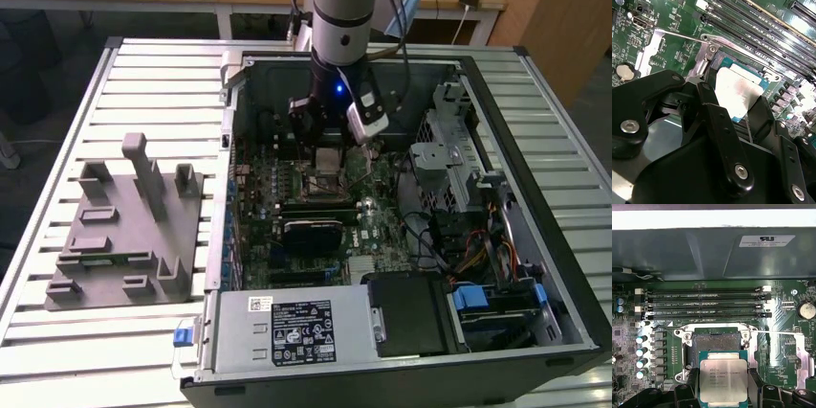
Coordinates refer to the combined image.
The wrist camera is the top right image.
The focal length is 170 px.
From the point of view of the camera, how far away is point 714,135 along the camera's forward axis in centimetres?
7.6

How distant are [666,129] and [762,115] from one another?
5.33 inches

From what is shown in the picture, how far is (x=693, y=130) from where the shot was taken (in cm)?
9.7

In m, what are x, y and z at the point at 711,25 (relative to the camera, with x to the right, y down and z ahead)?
(-0.002, -0.078, 0.171)

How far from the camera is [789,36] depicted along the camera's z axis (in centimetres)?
16.8

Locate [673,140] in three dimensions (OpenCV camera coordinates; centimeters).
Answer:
(-5.1, 4.8, 21.4)

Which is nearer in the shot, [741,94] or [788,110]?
[741,94]

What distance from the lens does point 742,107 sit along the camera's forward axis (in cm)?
15.8

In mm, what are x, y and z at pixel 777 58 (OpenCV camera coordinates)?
(70, -48, 182)

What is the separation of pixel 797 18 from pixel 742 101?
10.0cm

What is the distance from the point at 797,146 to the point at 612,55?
0.692 ft

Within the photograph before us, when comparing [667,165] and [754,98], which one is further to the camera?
[754,98]

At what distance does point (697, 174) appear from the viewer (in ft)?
0.21

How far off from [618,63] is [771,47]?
0.18 metres

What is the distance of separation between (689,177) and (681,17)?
0.16 meters

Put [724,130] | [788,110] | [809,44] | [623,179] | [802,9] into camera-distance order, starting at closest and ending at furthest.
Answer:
[623,179]
[724,130]
[802,9]
[809,44]
[788,110]

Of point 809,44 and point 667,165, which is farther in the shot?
point 809,44

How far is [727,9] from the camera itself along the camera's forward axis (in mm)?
159

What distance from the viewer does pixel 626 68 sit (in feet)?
0.65

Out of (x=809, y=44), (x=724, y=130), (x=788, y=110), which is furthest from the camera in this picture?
(x=788, y=110)

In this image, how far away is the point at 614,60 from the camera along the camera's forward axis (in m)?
0.20

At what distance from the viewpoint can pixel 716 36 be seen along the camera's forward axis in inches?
6.91

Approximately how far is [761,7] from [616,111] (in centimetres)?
15.4
